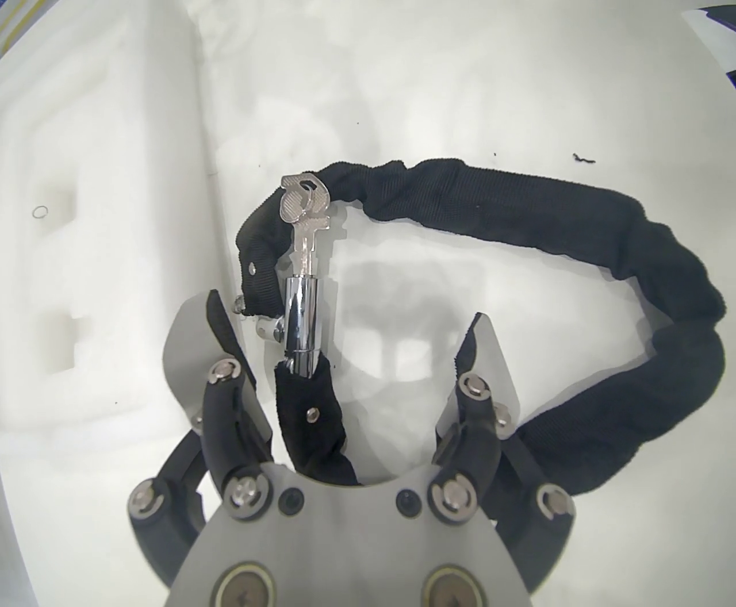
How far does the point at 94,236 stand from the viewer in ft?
0.504

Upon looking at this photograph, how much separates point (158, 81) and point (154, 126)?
0.034 meters

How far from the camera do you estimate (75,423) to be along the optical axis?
0.139 meters

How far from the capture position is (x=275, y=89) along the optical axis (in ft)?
0.578

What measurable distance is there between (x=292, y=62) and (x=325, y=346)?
18.8 cm

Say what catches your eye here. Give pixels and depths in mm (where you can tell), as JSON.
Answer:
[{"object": "key", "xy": [304, 212], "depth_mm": 129}, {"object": "chain lock", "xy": [575, 230]}]

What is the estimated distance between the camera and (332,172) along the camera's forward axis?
0.440 ft

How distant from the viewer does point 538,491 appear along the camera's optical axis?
6.7 cm

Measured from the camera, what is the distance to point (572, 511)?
0.065 m

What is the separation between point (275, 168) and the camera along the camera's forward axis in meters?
0.170

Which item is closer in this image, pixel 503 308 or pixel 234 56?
pixel 503 308

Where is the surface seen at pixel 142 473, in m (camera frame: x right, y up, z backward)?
(-0.139, -0.109, -0.173)

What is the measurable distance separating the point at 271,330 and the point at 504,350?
11.6 cm

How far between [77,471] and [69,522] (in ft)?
0.152

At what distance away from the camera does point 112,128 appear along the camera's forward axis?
0.512 feet

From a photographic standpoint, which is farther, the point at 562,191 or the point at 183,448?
the point at 562,191

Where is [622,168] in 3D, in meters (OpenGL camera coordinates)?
(0.132, 0.069, -0.123)
